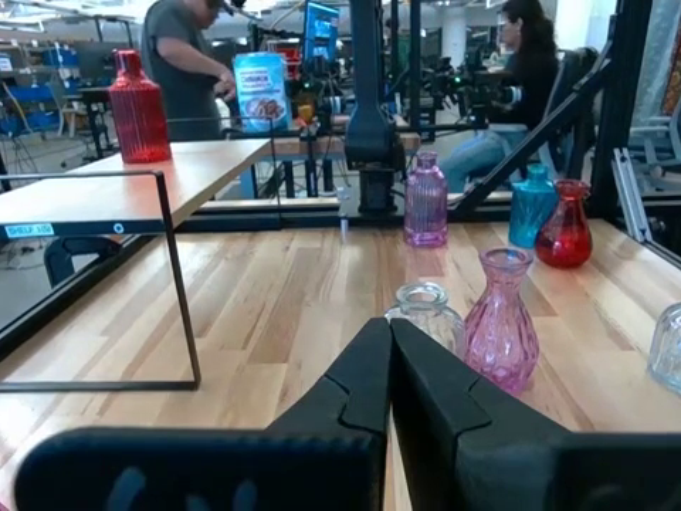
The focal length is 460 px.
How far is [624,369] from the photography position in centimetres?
37.5

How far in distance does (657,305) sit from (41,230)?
57.1 centimetres

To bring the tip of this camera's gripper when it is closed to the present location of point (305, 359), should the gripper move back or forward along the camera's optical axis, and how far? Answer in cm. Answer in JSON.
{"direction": "forward", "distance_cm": 30.9}

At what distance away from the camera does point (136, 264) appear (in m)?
0.65

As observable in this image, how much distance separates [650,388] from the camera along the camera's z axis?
13.89 inches

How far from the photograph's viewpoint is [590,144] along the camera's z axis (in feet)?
2.41

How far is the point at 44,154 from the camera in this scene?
3.92 meters

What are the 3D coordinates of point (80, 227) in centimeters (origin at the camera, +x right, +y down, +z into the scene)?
(-19.1, -2.0, 34.0)

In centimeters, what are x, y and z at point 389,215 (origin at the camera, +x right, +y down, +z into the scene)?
(7.8, -6.5, 73.5)

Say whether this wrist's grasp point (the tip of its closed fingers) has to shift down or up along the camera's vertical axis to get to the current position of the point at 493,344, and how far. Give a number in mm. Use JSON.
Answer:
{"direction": "down", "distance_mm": 46}

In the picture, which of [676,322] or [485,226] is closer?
[676,322]

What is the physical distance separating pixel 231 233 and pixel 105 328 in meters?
0.31

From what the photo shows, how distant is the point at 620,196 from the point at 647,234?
0.263 feet

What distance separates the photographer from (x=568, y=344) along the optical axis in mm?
415

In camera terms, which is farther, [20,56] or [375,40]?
[20,56]

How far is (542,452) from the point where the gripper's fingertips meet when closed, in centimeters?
7.0

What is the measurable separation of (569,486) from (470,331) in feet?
1.08

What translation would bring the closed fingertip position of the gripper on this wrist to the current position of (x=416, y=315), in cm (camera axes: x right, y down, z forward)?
(3.7, 2.0, 19.4)

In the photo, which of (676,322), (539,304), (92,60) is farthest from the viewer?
(92,60)

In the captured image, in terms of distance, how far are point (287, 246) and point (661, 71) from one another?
5.51 m

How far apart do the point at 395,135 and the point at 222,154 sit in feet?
0.86

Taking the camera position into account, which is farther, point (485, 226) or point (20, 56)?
point (20, 56)

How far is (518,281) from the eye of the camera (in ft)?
1.09

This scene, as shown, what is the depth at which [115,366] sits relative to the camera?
42.4 centimetres

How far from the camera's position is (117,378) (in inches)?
16.04

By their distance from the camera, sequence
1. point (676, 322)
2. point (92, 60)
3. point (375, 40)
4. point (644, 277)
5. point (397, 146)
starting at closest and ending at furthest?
1. point (676, 322)
2. point (644, 277)
3. point (375, 40)
4. point (397, 146)
5. point (92, 60)

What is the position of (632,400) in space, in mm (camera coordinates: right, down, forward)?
(222, 111, 341)
